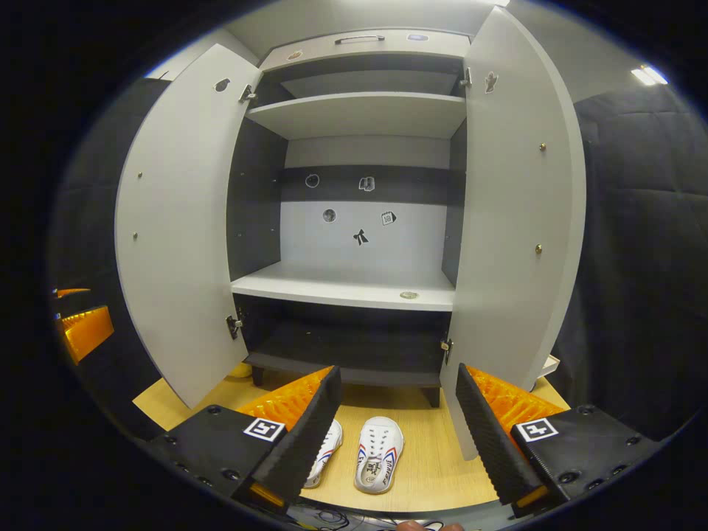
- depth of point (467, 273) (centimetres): 31.5
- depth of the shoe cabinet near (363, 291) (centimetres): 45.0
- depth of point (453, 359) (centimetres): 33.5
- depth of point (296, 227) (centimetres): 69.7
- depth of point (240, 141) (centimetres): 42.1
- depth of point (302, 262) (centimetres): 70.8
